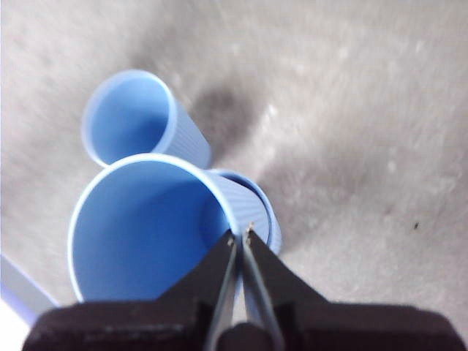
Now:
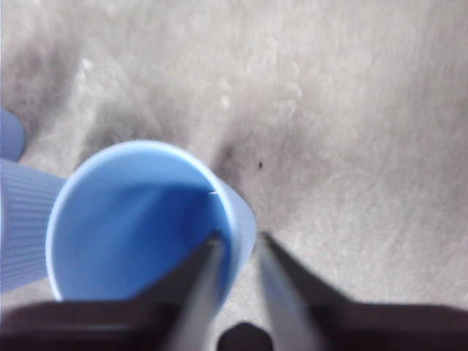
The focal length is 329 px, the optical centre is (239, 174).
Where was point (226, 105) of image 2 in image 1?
[392, 169]
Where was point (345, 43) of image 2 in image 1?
out of view
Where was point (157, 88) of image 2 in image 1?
[332, 142]
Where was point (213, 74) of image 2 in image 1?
[384, 142]
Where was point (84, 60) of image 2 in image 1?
[270, 106]
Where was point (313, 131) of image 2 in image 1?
out of view
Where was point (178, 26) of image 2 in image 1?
[358, 96]
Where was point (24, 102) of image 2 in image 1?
[213, 129]
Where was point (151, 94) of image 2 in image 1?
[326, 146]
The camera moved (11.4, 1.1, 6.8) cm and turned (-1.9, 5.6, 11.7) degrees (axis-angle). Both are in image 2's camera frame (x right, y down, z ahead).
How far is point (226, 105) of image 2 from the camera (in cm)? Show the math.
Same point in image 1: (392, 169)
Lens distortion: small
Without the rotation = (392, 169) rotated by (1.9, -5.6, -11.7) degrees = (350, 132)
Shift in x = 350 − 226 = 124 px
Pixels from centre = 350 − 239 = 111 px
Depth = (focal length × move right − pixels from centre × move ahead) / shift = (329 × 11.4 − 111 × 6.8) / 124 = (3750.6 − 754.8) / 124 = 2995.8 / 124 = 24.2 cm
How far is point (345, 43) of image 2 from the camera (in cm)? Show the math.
Same point in image 1: out of view, so can't triangulate
Estimated depth ≈ 22.9 cm
